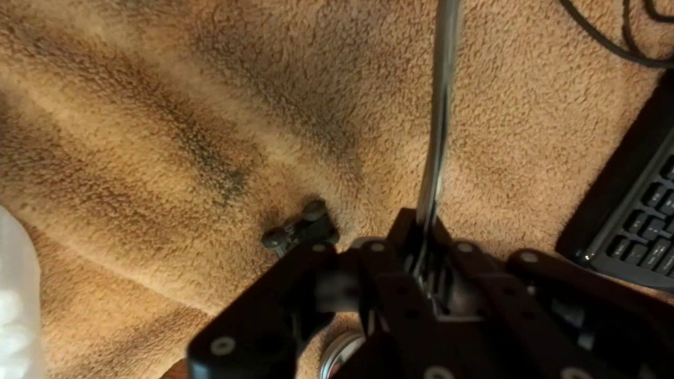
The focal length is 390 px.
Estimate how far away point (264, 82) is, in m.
0.187
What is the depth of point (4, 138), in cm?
17.2
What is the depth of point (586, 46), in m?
0.214
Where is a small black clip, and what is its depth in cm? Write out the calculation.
Pixel: (311, 223)
Edge pixels: (264, 246), (331, 218)
Size in pixels = sqrt((331 - 264)**2 + (246 - 218)**2) = 73 px
Real size ~ 4.0 cm
Depth = focal length * real size / size in pixels = 390 * 4.0 / 73 = 21.4 cm
